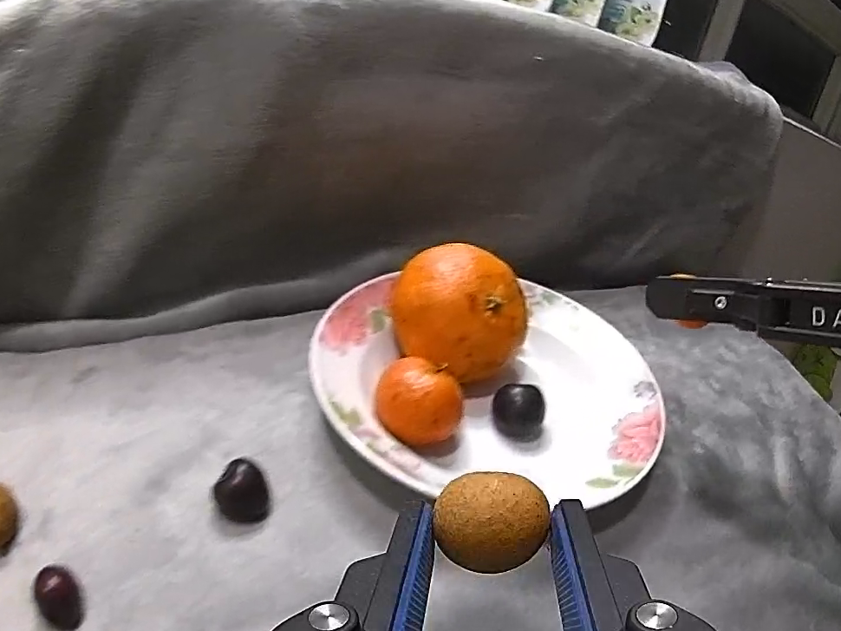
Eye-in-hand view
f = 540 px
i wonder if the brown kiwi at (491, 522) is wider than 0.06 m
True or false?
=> False
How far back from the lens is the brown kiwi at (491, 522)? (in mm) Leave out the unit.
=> 112
